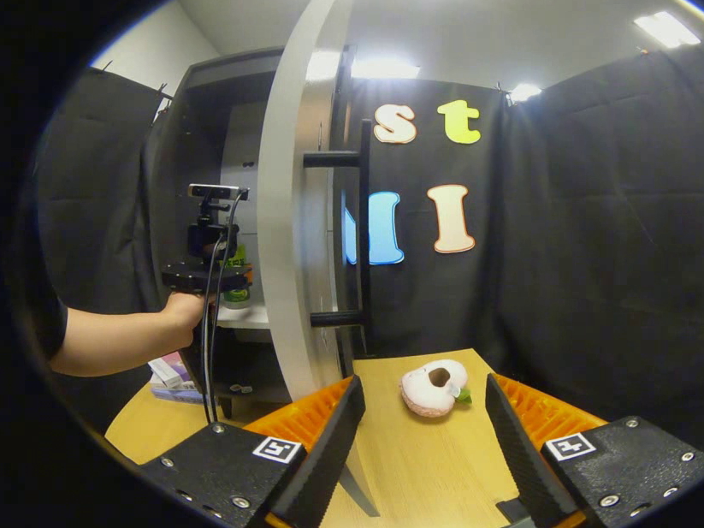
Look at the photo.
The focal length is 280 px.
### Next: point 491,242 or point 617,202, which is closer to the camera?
Going with point 617,202.

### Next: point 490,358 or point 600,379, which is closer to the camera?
Going with point 600,379.

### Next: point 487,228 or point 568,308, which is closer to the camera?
Going with point 568,308.

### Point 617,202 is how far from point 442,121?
Roughly 33.8 inches.

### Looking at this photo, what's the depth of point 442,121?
Point 442,121 sits about 41.2 inches away.

